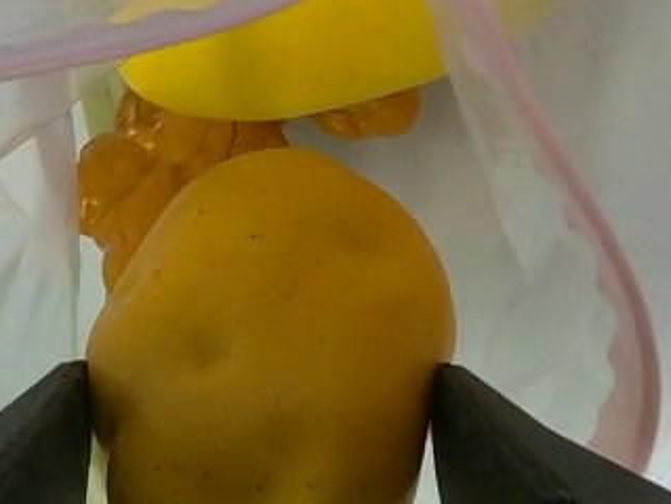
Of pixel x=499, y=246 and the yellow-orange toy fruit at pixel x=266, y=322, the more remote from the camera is pixel x=499, y=246.
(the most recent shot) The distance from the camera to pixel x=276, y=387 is 4.9 inches.
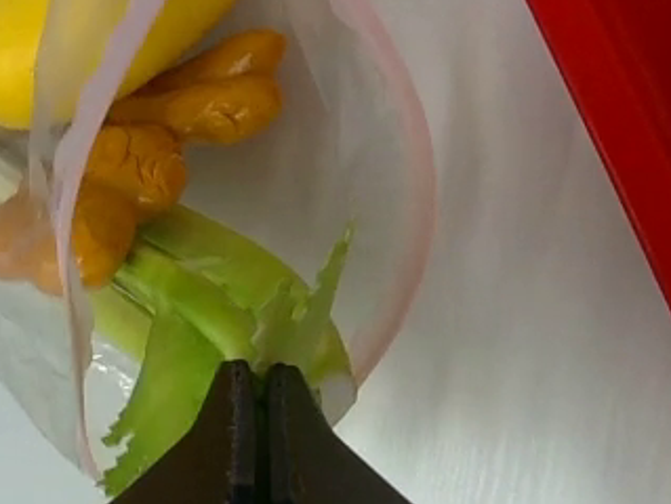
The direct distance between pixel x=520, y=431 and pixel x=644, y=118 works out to 4.9 inches.
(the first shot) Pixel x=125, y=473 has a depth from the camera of 5.0 inches.
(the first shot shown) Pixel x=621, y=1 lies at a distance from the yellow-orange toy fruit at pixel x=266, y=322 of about 6.5 inches.
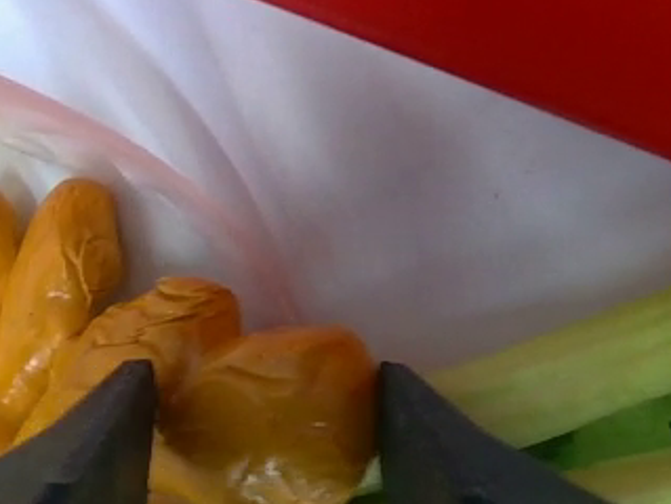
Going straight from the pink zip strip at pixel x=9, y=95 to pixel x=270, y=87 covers 2.9 inches.
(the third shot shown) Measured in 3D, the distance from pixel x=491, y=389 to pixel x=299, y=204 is 2.2 inches.
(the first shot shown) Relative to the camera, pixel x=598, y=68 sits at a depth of 9.5 inches.
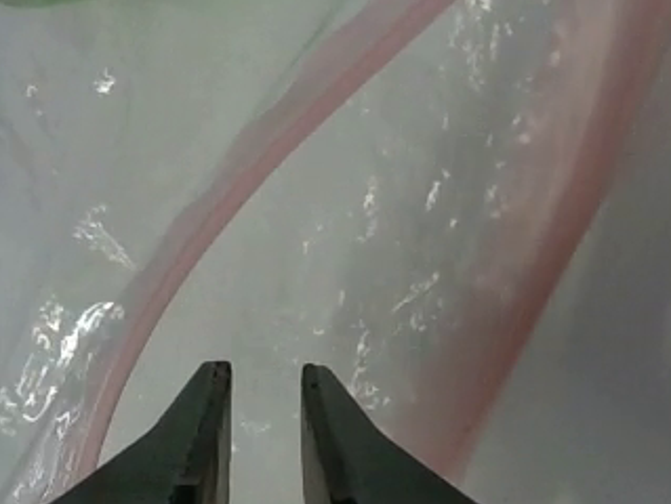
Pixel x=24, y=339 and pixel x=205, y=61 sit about 4.8 inches from each other.
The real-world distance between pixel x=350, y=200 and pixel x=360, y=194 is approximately 0.1 inches.
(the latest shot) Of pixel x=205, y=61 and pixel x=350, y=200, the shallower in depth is pixel x=350, y=200.
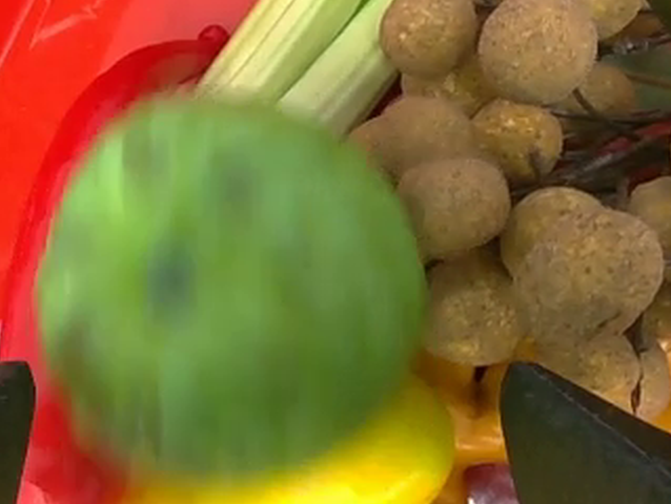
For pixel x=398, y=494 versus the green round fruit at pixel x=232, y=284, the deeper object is pixel x=398, y=494.
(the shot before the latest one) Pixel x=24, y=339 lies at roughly 10.4 inches from the camera.
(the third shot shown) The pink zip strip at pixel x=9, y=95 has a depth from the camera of 7.8 inches.
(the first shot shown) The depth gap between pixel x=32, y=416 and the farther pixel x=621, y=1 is 4.9 inches.
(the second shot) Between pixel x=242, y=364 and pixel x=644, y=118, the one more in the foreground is pixel x=242, y=364.
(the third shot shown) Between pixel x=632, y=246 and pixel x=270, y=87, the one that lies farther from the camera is pixel x=270, y=87.
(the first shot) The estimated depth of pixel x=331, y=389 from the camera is 4.9 inches.
